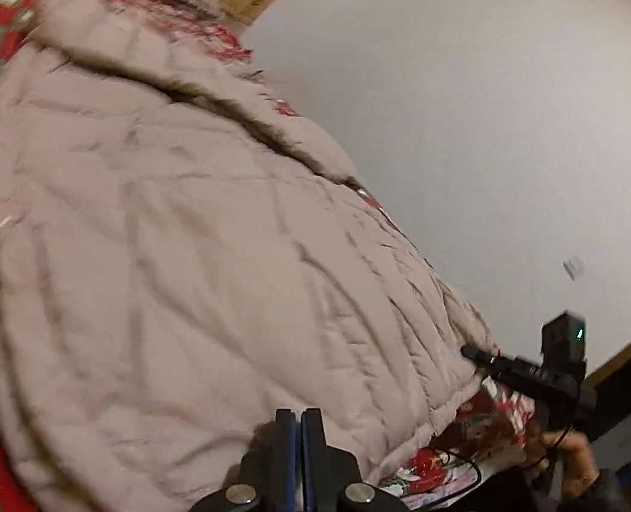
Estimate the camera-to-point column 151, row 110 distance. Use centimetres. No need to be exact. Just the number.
24
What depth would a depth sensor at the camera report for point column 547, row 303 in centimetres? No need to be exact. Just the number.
137
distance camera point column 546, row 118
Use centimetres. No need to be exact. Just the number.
141
